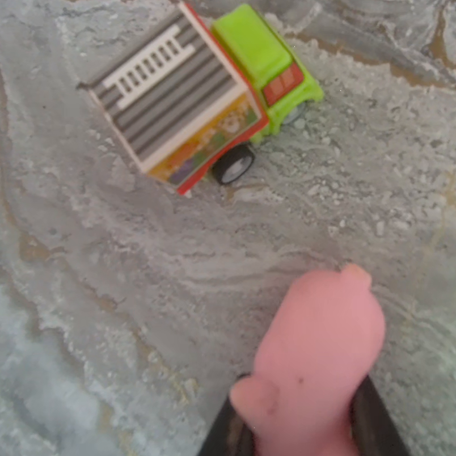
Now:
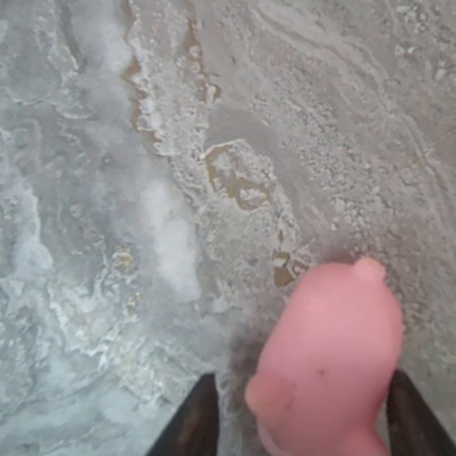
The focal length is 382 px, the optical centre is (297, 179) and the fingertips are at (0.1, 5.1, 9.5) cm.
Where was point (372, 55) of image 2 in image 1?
[312, 251]
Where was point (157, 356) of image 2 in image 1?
out of view
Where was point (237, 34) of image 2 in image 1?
[182, 314]
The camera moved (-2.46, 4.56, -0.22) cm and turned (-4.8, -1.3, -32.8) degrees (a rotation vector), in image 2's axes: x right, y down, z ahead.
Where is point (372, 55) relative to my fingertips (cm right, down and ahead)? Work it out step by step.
In image 1: (312, 251)
Lens distortion: small
Without the rotation = (312, 251) rotated by (4.8, 1.3, 32.8) degrees = (288, 219)
Shift in y = 219 - 55 = 164 px
Pixels from centre = 219 - 179 = 40 px
Depth = (focal length * move down - pixels from centre * move ahead) / shift = (382 * 4.56 - 40 * (-0.22)) / 164 = (1741.92 - (-8.8)) / 164 = 1750.72 / 164 = 10.7 cm
Right of the camera ≈ 2.1 cm
Down from the camera ≈ -3.2 cm
From the fingertips = (right, down, depth) - fingertips = (2.1, -3.2, 10.7) - (0.1, 5.1, 9.5) = (2.0, -8.3, 1.2) cm
If I closed now, would that point be between the fingertips? no
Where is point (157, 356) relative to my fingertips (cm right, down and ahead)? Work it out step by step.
In image 1: out of view, so can't triangulate
Estimated depth ≈ 10.7 cm
Right of the camera ≈ -3.9 cm
Down from the camera ≈ 4.6 cm
From the fingertips = (right, down, depth) - fingertips = (-3.9, 4.6, 10.7) - (0.1, 5.1, 9.5) = (-4.0, -0.5, 1.2) cm
If I closed now, would that point be between the fingertips? maybe
